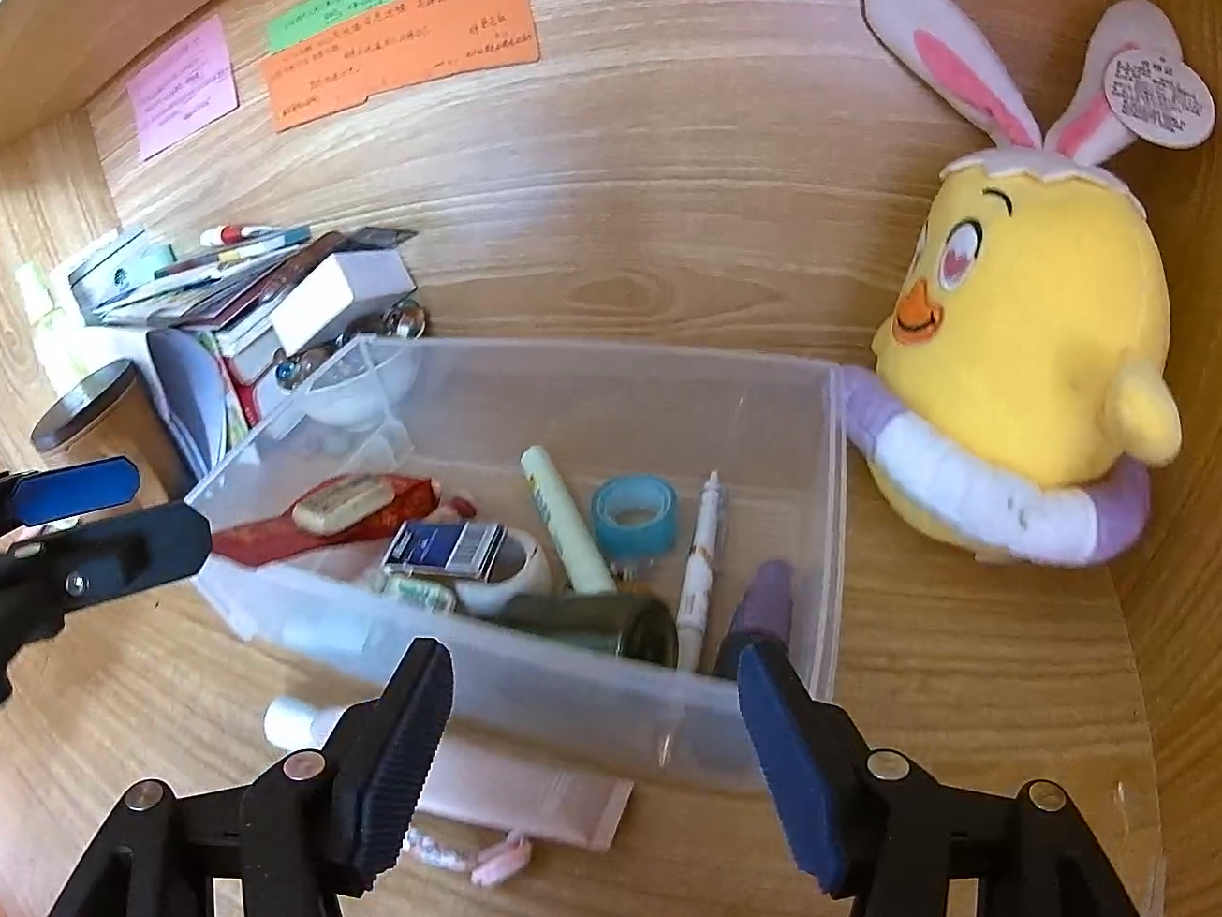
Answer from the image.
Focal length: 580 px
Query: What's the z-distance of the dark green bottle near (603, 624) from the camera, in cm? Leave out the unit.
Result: 18.3
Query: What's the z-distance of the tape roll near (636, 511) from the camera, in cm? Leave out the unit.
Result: 26.4
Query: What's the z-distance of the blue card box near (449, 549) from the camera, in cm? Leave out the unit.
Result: 22.7
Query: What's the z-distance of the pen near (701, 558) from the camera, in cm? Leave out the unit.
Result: 23.7
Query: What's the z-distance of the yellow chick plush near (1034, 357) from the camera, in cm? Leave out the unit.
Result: 14.5
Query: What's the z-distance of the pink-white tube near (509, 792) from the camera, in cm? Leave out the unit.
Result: 17.1
